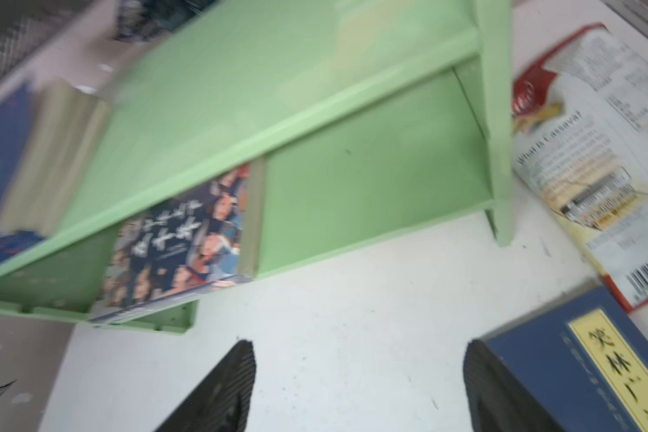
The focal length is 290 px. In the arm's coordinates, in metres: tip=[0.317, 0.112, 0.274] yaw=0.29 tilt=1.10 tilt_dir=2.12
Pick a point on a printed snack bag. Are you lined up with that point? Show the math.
Printed snack bag: at (644, 147)
Going straight down, the gripper lands at: (476, 376)
Offset right in the picture ≈ 0.192 m
Offset up in the picture ≈ 0.162 m
Picture right, in the arm's axes = (cos(yaw), sin(yaw)) = (cos(0.29), sin(0.29)) = (0.958, 0.286)
Picture up, in the arm's axes = (-sin(yaw), cos(yaw)) = (-0.286, 0.958)
Move = offset right · picture right + offset up · picture up = 0.192 · (0.958, 0.286) + 0.162 · (-0.286, 0.958) = (0.138, 0.210) m
New position = tip + move = (0.317, 0.112) + (0.138, 0.210) = (0.455, 0.322) m
Length of the move = √(0.138² + 0.210²) = 0.251 m
Lined up (within 0.02 m)? 0.251 ≥ 0.02, so no
